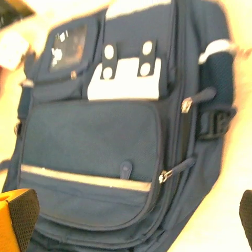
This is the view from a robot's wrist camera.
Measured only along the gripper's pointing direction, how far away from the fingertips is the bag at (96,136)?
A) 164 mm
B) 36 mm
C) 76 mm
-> A)
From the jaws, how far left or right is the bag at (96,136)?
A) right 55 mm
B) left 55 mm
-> B)
